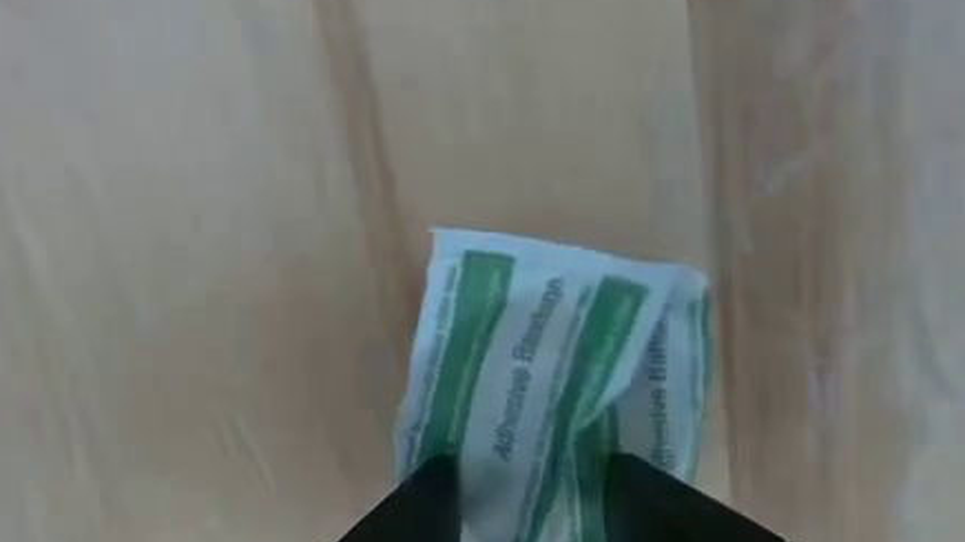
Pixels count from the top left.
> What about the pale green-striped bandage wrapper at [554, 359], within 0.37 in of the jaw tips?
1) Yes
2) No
2)
